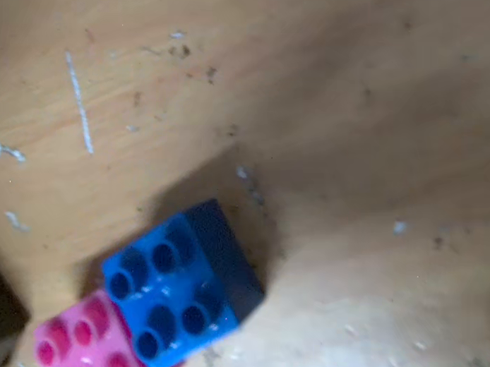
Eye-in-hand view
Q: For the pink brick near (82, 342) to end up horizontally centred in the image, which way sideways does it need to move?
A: Right
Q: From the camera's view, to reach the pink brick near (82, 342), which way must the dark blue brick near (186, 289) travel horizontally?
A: Left
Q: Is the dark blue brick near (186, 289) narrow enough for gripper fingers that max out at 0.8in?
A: No
